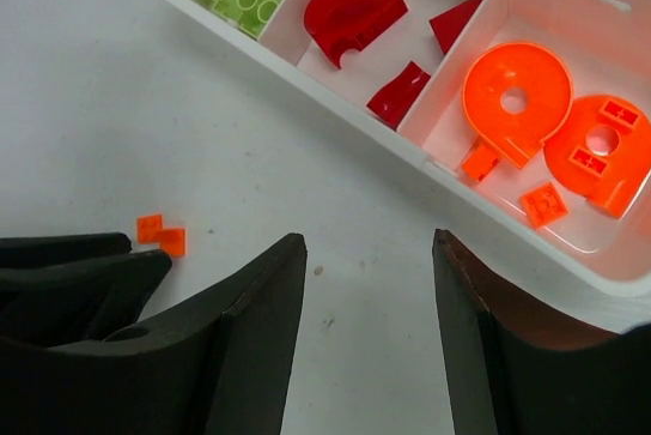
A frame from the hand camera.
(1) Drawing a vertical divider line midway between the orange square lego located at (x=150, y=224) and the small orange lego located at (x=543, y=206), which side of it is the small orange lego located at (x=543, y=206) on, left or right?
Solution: right
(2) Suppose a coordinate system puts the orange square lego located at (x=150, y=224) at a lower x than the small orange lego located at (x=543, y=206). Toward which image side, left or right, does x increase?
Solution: right
